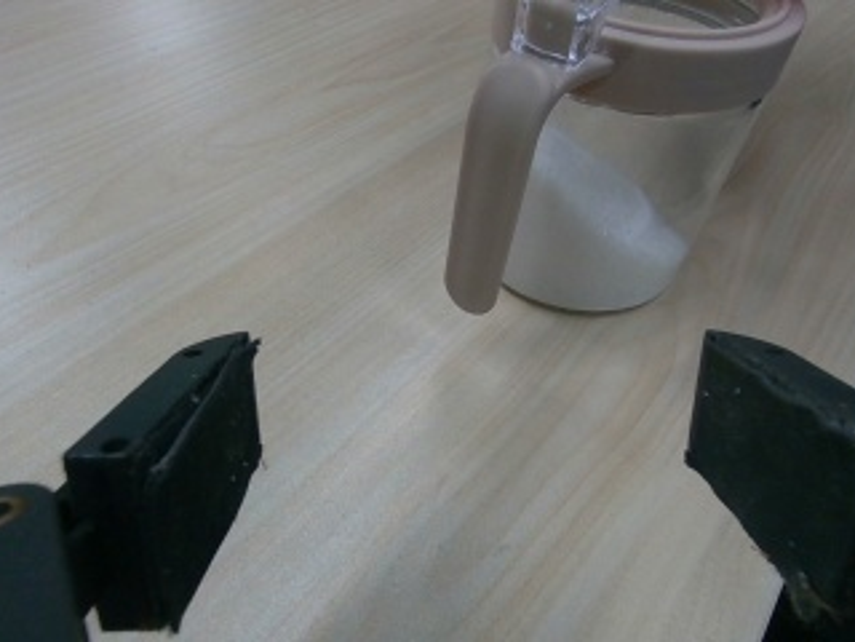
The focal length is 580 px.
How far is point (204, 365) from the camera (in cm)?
8.4
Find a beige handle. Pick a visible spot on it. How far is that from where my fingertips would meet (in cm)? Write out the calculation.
Where the fingertips would meet: at (479, 359), depth: about 11.4 cm
Beige handle: at (522, 86), depth: about 12.7 cm
Forward = object depth - fingertip depth = 12.7 - 11.4 = 1.3 cm
Right of the fingertips: about 1.0 cm
Down from the fingertips: about -5.9 cm
Distance = sqrt(forward^2 + right^2 + down^2) = sqrt(1.3^2 + 1.0^2 + (-5.9)^2) = 6.1 cm
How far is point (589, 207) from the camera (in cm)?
17.3
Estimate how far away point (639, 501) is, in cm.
15.9
